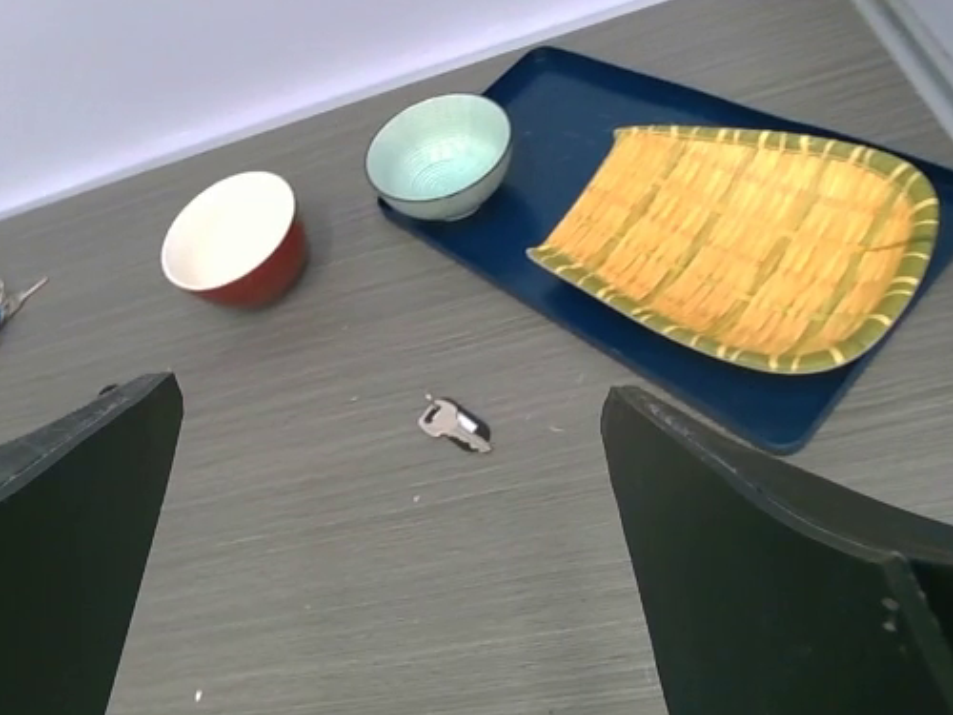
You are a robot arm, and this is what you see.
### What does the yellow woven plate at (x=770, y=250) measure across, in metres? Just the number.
0.205

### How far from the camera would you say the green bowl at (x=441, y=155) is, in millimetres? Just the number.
580

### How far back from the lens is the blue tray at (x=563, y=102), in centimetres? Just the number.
61.4

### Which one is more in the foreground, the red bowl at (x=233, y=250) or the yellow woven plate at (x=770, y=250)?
yellow woven plate

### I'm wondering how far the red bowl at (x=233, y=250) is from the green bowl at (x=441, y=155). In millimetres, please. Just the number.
182

